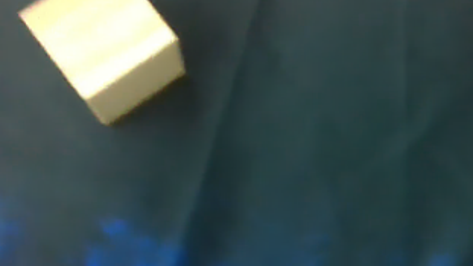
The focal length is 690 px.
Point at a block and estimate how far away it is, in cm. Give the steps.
Location: (104, 34)
Edge pixels: (63, 72), (150, 6)
Size in pixels = √((150 − 63)² + (72 − 6)²) = 109 px
Physical size ≈ 6.0 cm
Distance from the camera = focal length × physical size ÷ size in pixels = 690 × 6.0 ÷ 109 = 38.0 cm
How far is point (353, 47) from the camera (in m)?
0.46
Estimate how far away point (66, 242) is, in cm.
41.9
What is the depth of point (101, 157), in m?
0.43
